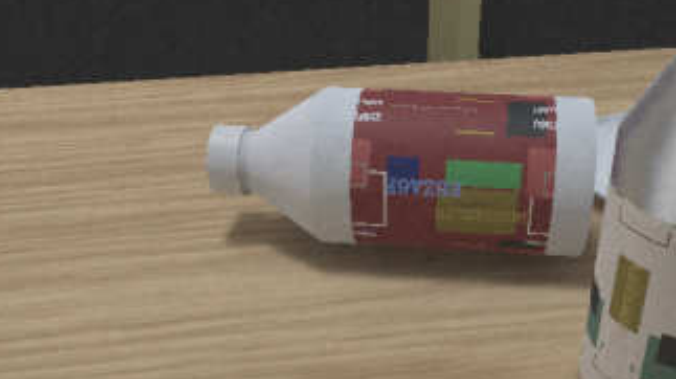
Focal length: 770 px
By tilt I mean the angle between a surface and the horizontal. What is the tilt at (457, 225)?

About 76 degrees

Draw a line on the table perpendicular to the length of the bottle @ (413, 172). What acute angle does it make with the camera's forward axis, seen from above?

About 10 degrees

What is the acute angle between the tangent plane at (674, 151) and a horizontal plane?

About 60 degrees

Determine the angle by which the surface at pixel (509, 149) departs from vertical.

About 43 degrees

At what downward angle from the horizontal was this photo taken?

About 27 degrees

